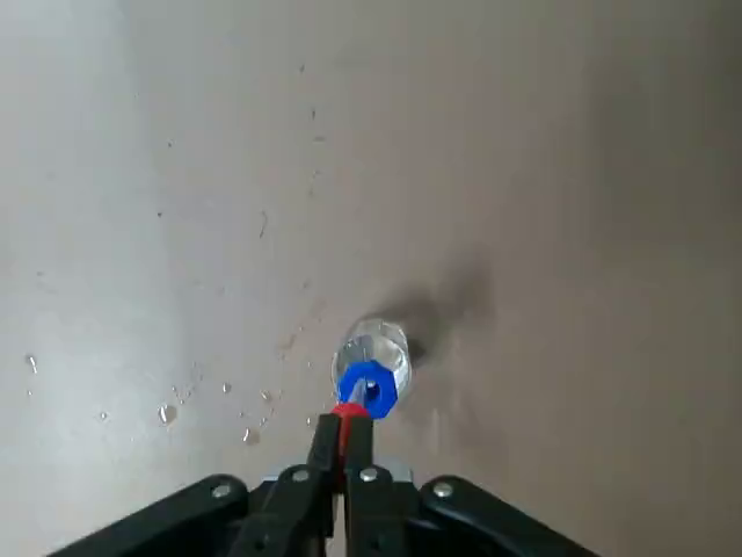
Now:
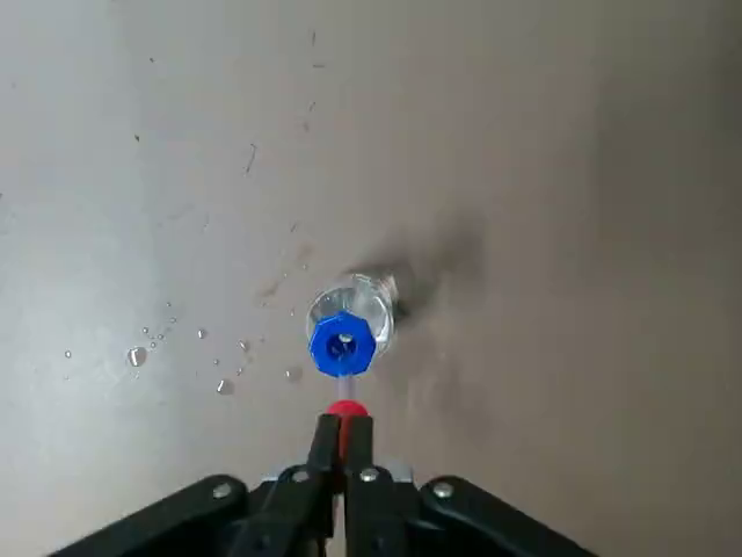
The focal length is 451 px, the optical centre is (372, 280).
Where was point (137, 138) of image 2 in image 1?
[159, 215]
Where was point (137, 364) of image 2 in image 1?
[167, 421]
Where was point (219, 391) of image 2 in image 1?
[245, 441]
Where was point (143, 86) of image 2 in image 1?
[161, 167]
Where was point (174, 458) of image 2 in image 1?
hidden
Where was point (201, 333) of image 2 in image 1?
[225, 387]
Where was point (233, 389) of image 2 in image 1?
[258, 438]
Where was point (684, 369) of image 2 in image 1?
[684, 390]
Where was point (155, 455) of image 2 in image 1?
hidden
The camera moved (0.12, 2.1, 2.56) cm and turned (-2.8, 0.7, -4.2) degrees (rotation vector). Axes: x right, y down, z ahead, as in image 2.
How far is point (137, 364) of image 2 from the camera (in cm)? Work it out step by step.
Same point in image 1: (167, 421)
Lens distortion: small
Without the rotation = (167, 421) rotated by (2.8, -0.7, 4.2) degrees = (154, 383)
Shift in y = 383 − 364 = 19 px
Pixels from centre = 383 − 280 = 103 px
Depth = (focal length × move down − pixels from centre × move ahead) ÷ shift = (451 × 2.1 − 103 × 2.56) ÷ 19 = (947.1 − 263.68) ÷ 19 = 683.42 ÷ 19 = 36.0 cm
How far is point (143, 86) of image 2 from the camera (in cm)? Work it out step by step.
Same point in image 1: (161, 167)
Lens distortion: small
Without the rotation = (161, 167) rotated by (2.8, -0.7, 4.2) degrees = (161, 127)
Shift in y = 127 − 86 = 41 px
Pixels from centre = 127 − 280 = -153 px
Depth = (focal length × move down − pixels from centre × move ahead) ÷ shift = (451 × 2.1 − (-153) × 2.56) ÷ 41 = (947.1 − (-391.68)) ÷ 41 = 1338.78 ÷ 41 = 32.7 cm
